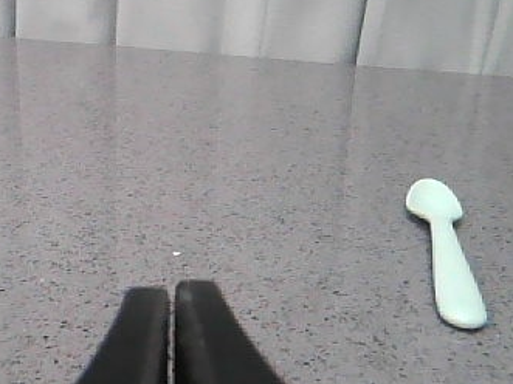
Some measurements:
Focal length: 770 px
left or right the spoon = right
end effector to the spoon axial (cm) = 32.4
